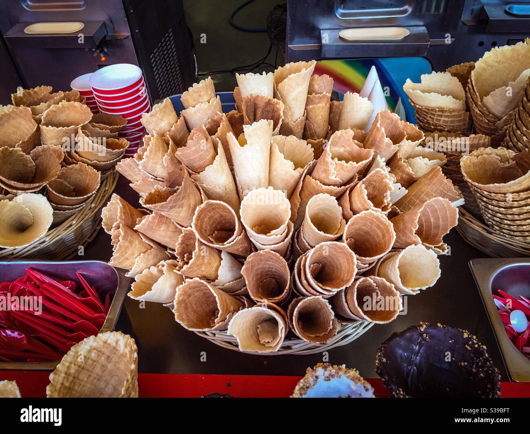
Input: Nearer to camera: the waffle ice cream cone at pixel (98, 368), or the red plastic cup at pixel (116, 79)?
Output: the waffle ice cream cone
Input: Can I get the width of the stack of red plastic cup at pixel (122, 98) in mm? Roughly is fine. Spell it out.
Output: ninety millimetres
Input: From where this photo was taken, how far away is the wicker basket at pixel (295, 345) in mm? Roughly is fine. Spell it out.
Output: five hundred eighty-nine millimetres
